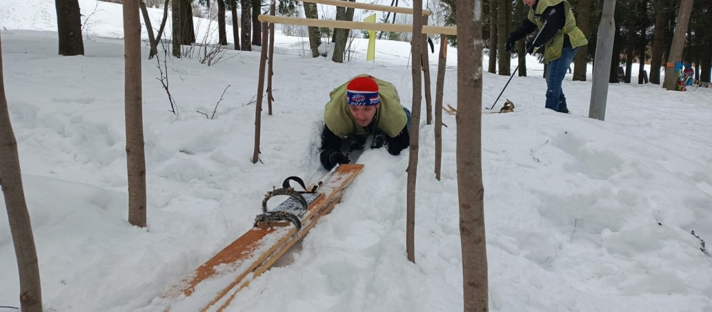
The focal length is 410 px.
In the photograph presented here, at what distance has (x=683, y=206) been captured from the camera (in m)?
2.37

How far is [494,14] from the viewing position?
12.4 metres

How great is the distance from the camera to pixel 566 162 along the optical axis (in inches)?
113

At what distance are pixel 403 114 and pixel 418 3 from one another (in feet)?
6.74

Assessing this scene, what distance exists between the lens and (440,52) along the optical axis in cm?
281

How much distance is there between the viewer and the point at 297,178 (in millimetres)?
2438

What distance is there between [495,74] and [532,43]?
227 inches

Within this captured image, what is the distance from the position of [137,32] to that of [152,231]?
3.11 feet

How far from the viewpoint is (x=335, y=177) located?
296 centimetres

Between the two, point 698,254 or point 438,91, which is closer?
point 698,254

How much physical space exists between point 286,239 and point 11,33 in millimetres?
11038

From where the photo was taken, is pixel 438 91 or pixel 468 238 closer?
pixel 468 238

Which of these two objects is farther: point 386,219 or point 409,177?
point 386,219

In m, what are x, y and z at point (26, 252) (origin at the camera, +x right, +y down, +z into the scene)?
(-0.98, 0.29, 1.23)

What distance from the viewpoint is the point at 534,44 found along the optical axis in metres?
4.28

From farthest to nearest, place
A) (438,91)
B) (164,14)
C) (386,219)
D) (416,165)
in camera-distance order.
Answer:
1. (164,14)
2. (438,91)
3. (386,219)
4. (416,165)

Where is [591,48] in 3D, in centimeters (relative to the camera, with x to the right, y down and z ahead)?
(772, -352, 1346)

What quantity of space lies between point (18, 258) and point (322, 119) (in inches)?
124

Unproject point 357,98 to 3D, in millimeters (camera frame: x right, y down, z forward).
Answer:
(11, -471, 3348)

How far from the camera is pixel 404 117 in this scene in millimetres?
3602

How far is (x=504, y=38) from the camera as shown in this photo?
10695 mm

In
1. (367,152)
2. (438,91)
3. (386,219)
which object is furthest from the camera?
(367,152)

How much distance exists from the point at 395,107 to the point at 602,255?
6.63 feet
